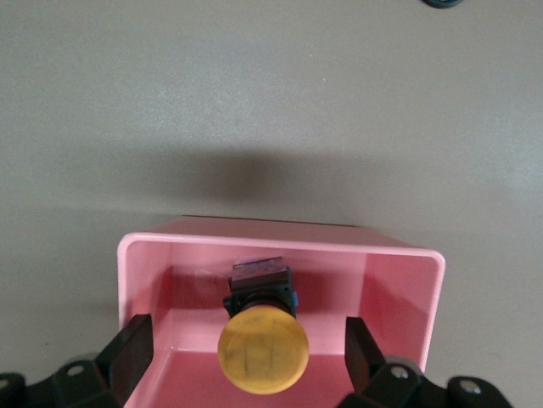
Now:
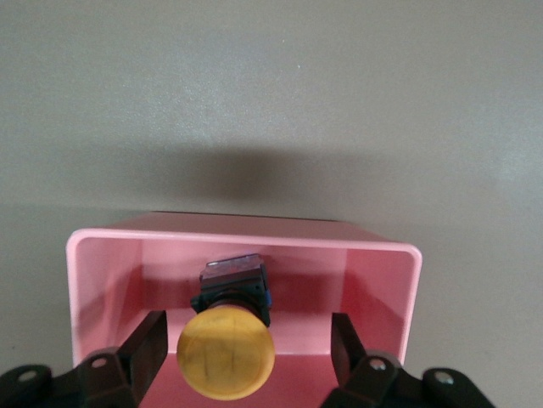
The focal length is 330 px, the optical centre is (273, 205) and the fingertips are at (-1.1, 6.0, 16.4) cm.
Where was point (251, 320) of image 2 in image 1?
[288, 320]
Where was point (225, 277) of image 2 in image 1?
[254, 279]
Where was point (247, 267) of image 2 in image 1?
[273, 269]
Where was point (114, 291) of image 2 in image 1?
[150, 291]
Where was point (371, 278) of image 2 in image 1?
[392, 281]
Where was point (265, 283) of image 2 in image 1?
[292, 285]
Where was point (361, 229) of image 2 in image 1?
[382, 234]
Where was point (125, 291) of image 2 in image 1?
[159, 290]
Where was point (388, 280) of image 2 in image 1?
[410, 284]
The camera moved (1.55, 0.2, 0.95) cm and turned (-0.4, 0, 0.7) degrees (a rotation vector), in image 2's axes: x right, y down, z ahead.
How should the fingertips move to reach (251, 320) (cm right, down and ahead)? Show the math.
In image 1: (288, 320)
Lens distortion: small
With the camera's turn undone = (288, 320) rotated by (0.4, 0, -0.7) degrees = (289, 317)
Disparity in x = 289 - 251 = 38 px
Pixels from centre = 289 - 273 = 16 px
Depth = (focal length × move right - pixels from centre × move ahead) / disparity = (330 × 1.55 - 16 × 0.95) / 38 = (511.5 - 15.2) / 38 = 496.3 / 38 = 13.1 cm
Right of the camera = (x - centre x) × depth / focal length = (251 - 273) × 13.1 / 330 = -0.9 cm
Down from the camera = (y - centre y) × depth / focal length = (320 - 205) × 13.1 / 330 = 4.6 cm
Offset = (right, down, depth) - fingertips = (-0.9, 4.6, 13.1) - (-1.1, 6.0, 16.4) = (0.2, -1.4, -3.3) cm
Is that point where the fingertips would close? maybe
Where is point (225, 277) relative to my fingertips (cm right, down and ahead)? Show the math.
In image 1: (254, 279)
Lens distortion: small
With the camera's turn undone = (254, 279) rotated by (0.4, 0, -0.7) degrees = (255, 277)
Disparity in x = 255 - 225 = 30 px
Pixels from centre = 255 - 273 = -18 px
Depth = (focal length × move right - pixels from centre × move ahead) / disparity = (330 × 1.55 - (-18) × 0.95) / 30 = (511.5 - (-17.1)) / 30 = 528.6 / 30 = 17.6 cm
Right of the camera = (x - centre x) × depth / focal length = (225 - 273) × 17.6 / 330 = -2.6 cm
Down from the camera = (y - centre y) × depth / focal length = (277 - 205) × 17.6 / 330 = 3.8 cm
Offset = (right, down, depth) - fingertips = (-2.6, 3.8, 17.6) - (-1.1, 6.0, 16.4) = (-1.5, -2.2, 1.2) cm
Is that point where the fingertips would close? no
